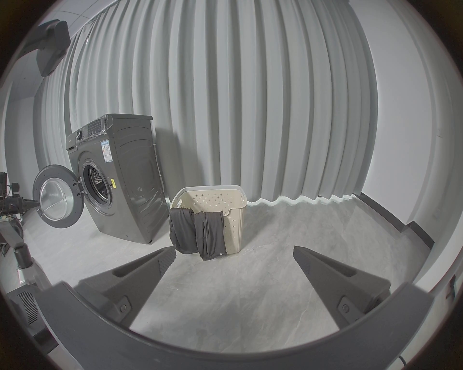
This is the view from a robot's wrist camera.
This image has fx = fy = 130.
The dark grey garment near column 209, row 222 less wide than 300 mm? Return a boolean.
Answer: True
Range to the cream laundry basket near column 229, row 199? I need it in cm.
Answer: The depth is 80.9 cm.
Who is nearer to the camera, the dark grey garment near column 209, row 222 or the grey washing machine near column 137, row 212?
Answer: Should be the dark grey garment.
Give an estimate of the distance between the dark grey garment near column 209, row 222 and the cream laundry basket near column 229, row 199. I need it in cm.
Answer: About 28.8 cm, straight-line.
